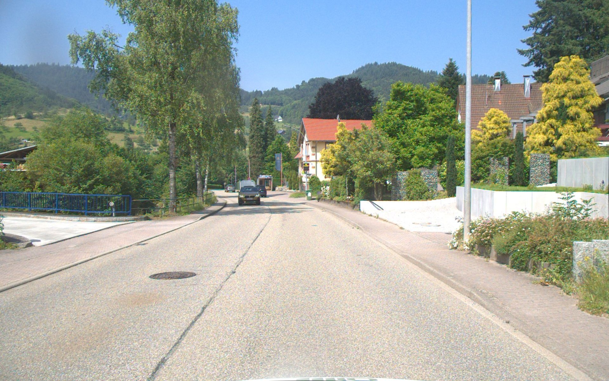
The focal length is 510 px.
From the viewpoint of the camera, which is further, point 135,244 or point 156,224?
point 156,224

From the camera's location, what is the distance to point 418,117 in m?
40.3

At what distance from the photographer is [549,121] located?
29573mm

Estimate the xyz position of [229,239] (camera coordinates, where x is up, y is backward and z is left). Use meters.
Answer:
(-1.48, -15.21, 2.36)

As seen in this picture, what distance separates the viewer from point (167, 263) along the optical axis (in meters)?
10.6

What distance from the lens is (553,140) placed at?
2969 cm

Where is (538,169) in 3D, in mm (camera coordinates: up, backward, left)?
(945, -28809, -12868)

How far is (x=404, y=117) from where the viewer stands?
131 ft

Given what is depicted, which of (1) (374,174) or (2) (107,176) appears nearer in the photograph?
(1) (374,174)

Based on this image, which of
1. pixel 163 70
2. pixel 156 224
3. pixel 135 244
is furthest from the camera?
pixel 163 70

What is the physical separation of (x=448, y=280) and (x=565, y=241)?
1868mm

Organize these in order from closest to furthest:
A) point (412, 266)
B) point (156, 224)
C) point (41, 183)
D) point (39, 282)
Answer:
point (39, 282)
point (412, 266)
point (156, 224)
point (41, 183)

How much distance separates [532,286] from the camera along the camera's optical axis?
7.48 metres

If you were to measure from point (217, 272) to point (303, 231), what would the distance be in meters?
8.73

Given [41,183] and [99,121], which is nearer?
[41,183]

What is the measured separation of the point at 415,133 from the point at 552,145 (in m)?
10.4

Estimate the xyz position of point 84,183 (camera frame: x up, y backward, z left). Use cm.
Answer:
(24, -3561, 1566)

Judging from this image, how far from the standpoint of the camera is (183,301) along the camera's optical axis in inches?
275

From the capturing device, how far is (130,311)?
6.37 metres

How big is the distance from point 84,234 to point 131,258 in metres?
7.15

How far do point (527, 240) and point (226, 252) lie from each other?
6.74 meters

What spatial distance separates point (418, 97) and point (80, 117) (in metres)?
26.5

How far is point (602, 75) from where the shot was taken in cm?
4215
